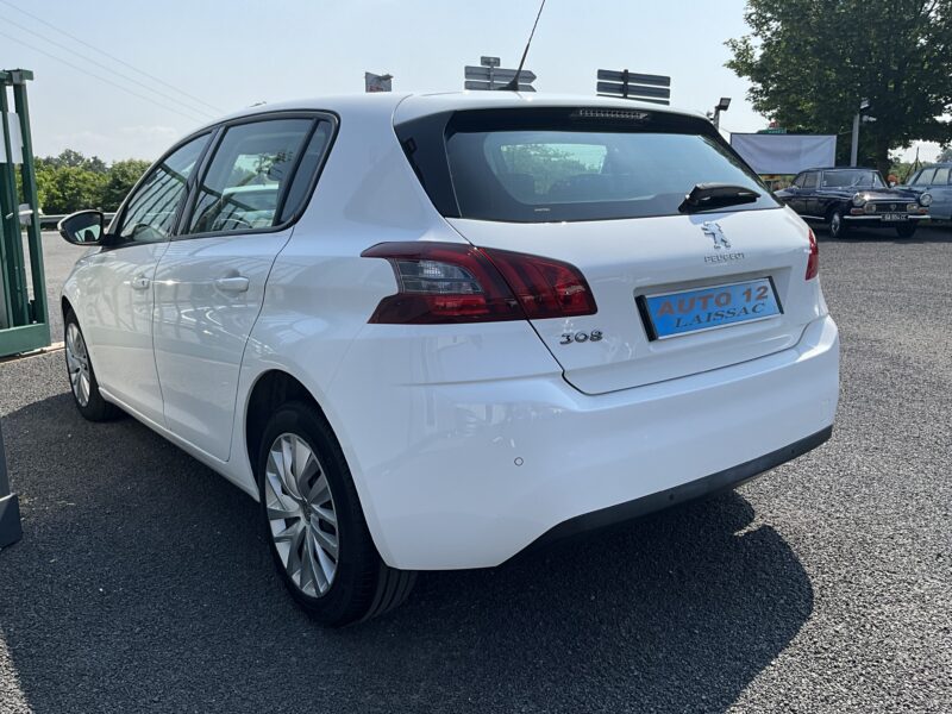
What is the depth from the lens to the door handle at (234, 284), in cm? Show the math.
Edges: (215, 284), (249, 284)
Real size across the view ≈ 9.3 cm
Apparent size = 249 - 215 = 34 px
Focal length ≈ 800 px
Depth = focal length · real size / apparent size = 800 · 9.3 / 34 = 218.8 cm
